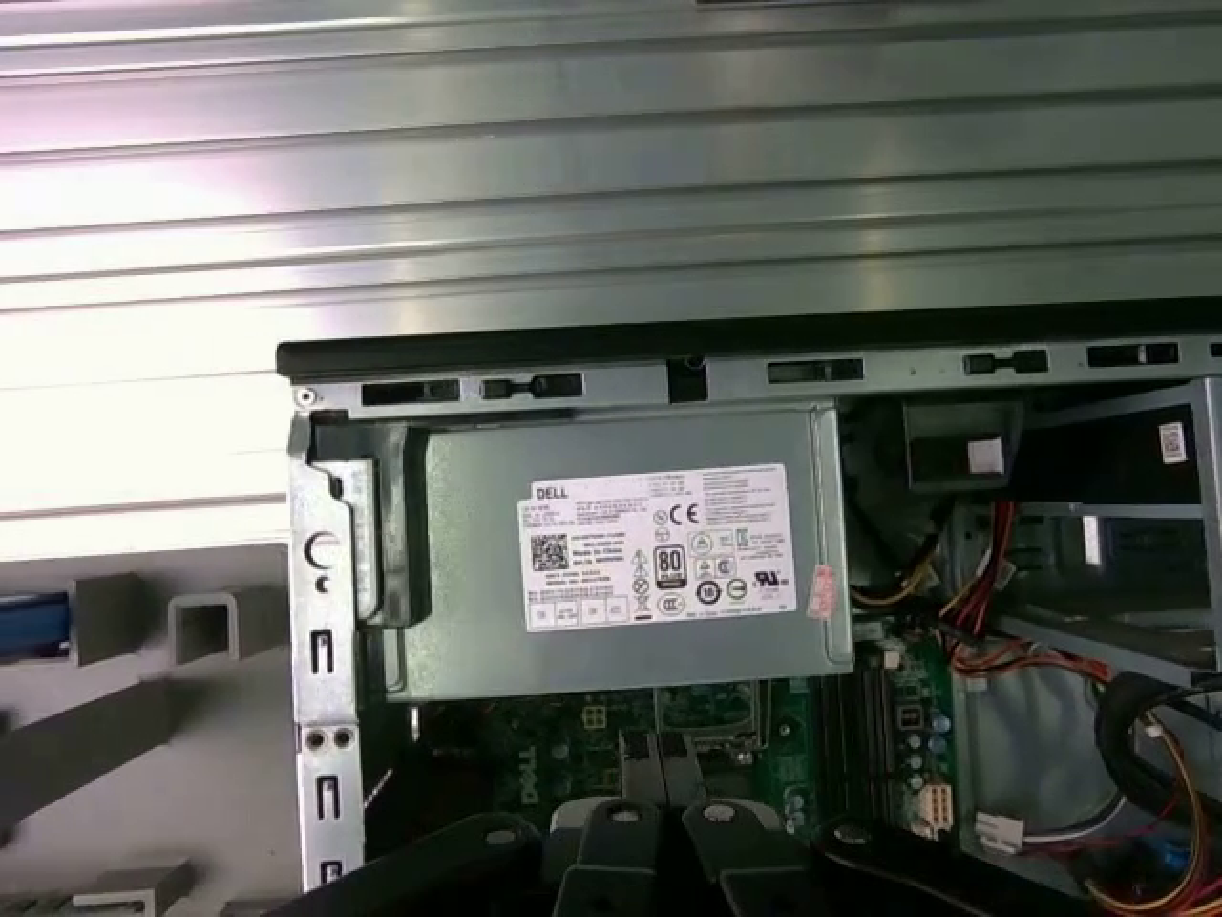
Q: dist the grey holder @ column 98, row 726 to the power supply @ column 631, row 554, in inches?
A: 9.7 in.
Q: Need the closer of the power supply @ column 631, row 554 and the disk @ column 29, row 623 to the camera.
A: The power supply.
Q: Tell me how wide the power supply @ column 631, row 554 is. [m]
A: 0.083 m.
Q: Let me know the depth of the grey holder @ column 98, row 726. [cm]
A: 30.6 cm.
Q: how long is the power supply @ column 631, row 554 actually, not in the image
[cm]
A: 13.4 cm.
